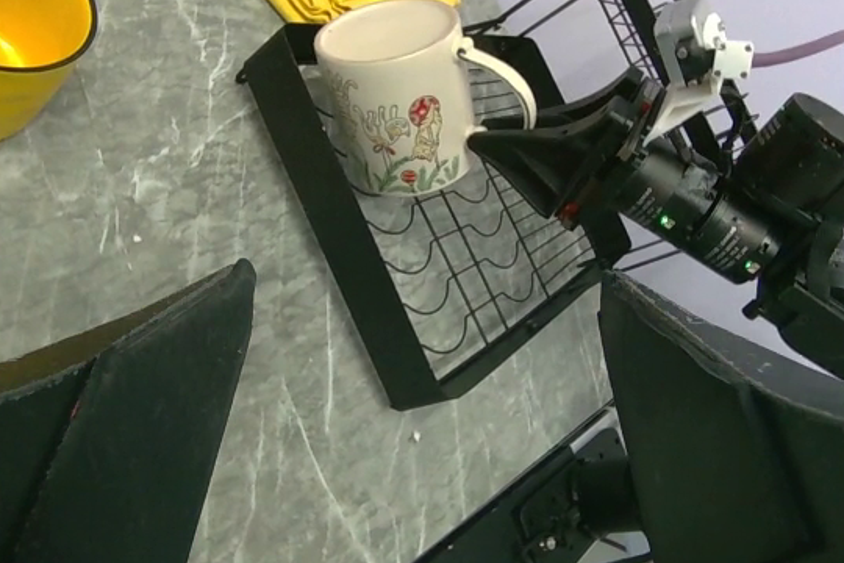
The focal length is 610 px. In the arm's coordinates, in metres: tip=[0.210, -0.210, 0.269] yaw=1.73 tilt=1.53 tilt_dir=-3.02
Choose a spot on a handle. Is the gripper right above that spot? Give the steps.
Handle: at (468, 52)
Where the gripper would land: (49, 456)
Error right in the image: about 0.106 m
Error up in the image: about 0.248 m
Image right, in the arm's axes = (cos(yaw), sin(yaw)) = (cos(1.73), sin(1.73)) = (-0.159, 0.987)
Image up, in the arm's axes = (-sin(yaw), cos(yaw)) = (-0.987, -0.159)
Move = error right * image right + error up * image up = 0.106 * (-0.159, 0.987) + 0.248 * (-0.987, -0.159) = (-0.262, 0.065) m
Target = tip + move = (0.210, -0.210) + (-0.262, 0.065) = (-0.052, -0.145) m
Length of the move = sqrt((-0.262)^2 + 0.065^2) = 0.270 m
Lined up (within 0.02 m)? 0.270 >= 0.02, so no
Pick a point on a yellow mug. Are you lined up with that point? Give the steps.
Yellow mug: at (22, 2)
Where the gripper would land: (49, 456)
Error right in the image: about -0.108 m
Error up in the image: about 0.200 m
Image right, in the arm's axes = (cos(yaw), sin(yaw)) = (cos(1.73), sin(1.73)) = (-0.159, 0.987)
Image up, in the arm's axes = (-sin(yaw), cos(yaw)) = (-0.987, -0.159)
Move = error right * image right + error up * image up = -0.108 * (-0.159, 0.987) + 0.200 * (-0.987, -0.159) = (-0.180, -0.138) m
Target = tip + move = (0.210, -0.210) + (-0.180, -0.138) = (0.030, -0.348) m
Length of the move = sqrt((-0.180)^2 + (-0.138)^2) = 0.227 m
Lined up (within 0.02 m)? 0.227 >= 0.02, so no
